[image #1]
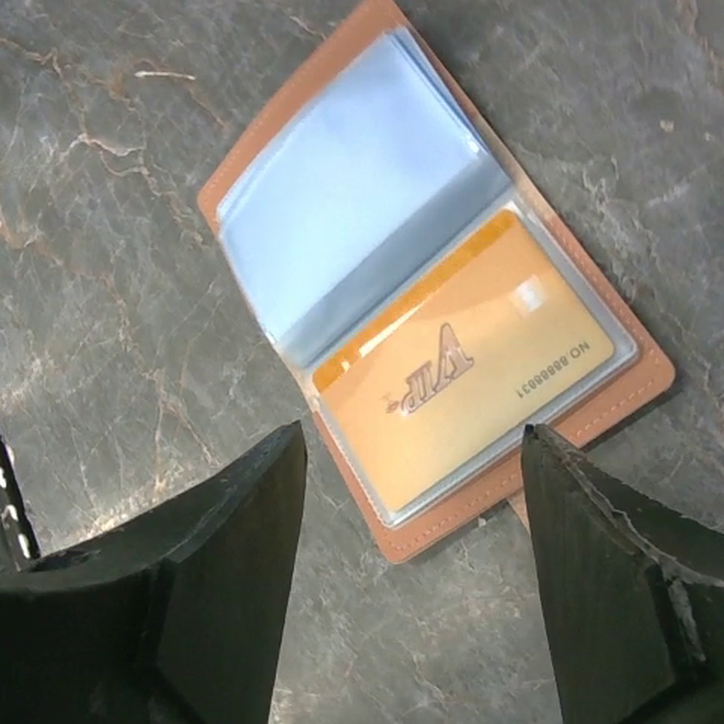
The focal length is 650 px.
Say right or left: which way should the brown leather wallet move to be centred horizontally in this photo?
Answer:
left
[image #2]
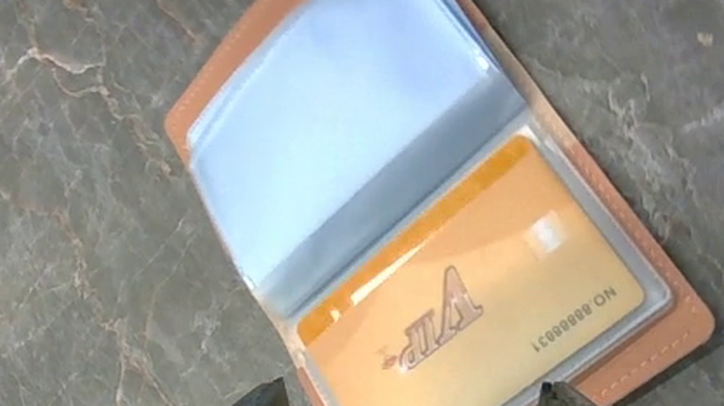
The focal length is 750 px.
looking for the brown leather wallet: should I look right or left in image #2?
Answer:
right
